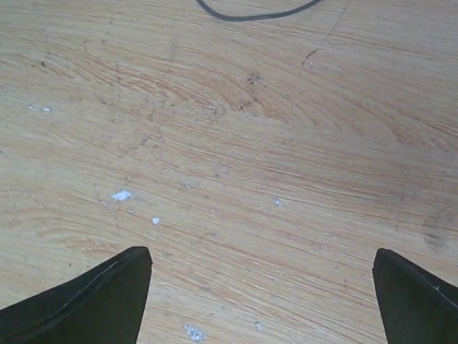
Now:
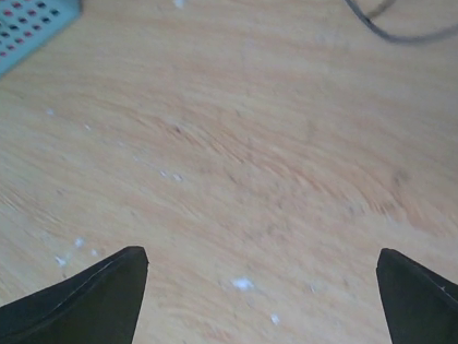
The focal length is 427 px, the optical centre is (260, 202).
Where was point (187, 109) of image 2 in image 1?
[50, 43]
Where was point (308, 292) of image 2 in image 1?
[183, 189]
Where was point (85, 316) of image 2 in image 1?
on the gripper
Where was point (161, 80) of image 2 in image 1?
[20, 18]
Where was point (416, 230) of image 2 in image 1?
[270, 120]
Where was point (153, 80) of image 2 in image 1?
[11, 18]
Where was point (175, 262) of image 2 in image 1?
[51, 189]
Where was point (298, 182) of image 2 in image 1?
[165, 96]
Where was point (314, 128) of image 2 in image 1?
[176, 46]
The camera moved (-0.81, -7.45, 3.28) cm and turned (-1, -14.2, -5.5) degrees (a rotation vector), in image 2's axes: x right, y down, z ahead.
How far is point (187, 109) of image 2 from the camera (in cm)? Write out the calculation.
Match in image 1: (50, 43)
Lens distortion: small
With the camera's turn undone = (50, 43) rotated by (1, 14.2, 5.5) degrees = (183, 34)
Shift in y = 34 − 109 = -75 px
Pixels from centre = 34 − 202 = -168 px
Depth = (focal length × move down − pixels from centre × move ahead) / shift = (427 × (-7.45) − (-168) × 3.28) / (-75) = (-3181.15 − (-551.04)) / (-75) = -2630.11 / (-75) = 35.1 cm
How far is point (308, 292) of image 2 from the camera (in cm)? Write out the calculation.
Match in image 1: (183, 189)
Lens distortion: small
With the camera's turn undone = (183, 189) rotated by (1, 14.2, 5.5) degrees = (291, 180)
Shift in y = 180 − 292 = -112 px
Pixels from centre = 180 − 202 = -22 px
Depth = (focal length × move down − pixels from centre × move ahead) / shift = (427 × (-7.45) − (-22) × 3.28) / (-112) = (-3181.15 − (-72.16)) / (-112) = -3108.99 / (-112) = 27.8 cm
